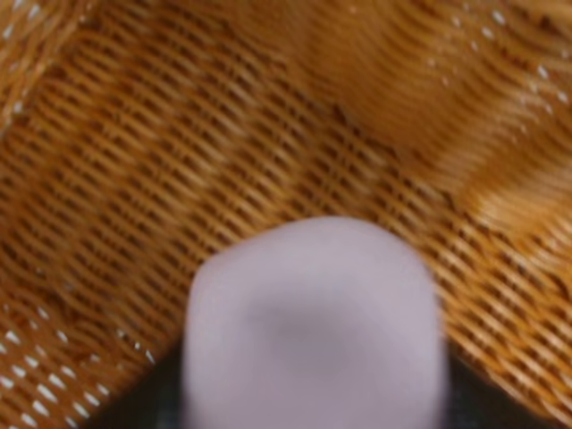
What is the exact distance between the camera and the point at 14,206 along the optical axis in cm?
19.2

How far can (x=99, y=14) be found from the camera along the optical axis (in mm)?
186

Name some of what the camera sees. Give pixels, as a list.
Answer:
- woven basket floor (214,152)
- peach (312,323)

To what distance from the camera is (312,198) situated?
188 mm

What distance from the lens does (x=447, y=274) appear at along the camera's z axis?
0.19m

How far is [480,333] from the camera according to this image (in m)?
0.19

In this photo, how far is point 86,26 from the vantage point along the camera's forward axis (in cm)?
18.6

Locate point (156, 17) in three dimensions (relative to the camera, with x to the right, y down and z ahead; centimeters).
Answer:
(-4.4, -6.7, 18.5)

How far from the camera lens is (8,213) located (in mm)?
192

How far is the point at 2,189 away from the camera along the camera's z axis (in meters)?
0.19
